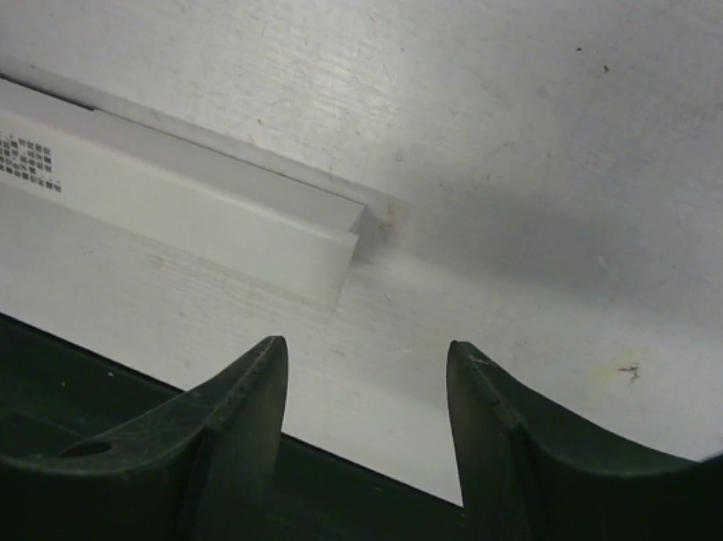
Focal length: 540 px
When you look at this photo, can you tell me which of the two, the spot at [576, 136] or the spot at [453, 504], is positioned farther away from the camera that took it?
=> the spot at [453, 504]
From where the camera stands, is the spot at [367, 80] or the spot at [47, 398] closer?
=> the spot at [367, 80]
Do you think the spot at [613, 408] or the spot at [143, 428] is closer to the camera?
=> the spot at [143, 428]
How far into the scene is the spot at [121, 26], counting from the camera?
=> 175 mm
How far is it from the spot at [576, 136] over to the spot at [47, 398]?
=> 286 mm
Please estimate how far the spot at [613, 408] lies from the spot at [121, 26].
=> 217 mm
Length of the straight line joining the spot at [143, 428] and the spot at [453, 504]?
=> 206 mm
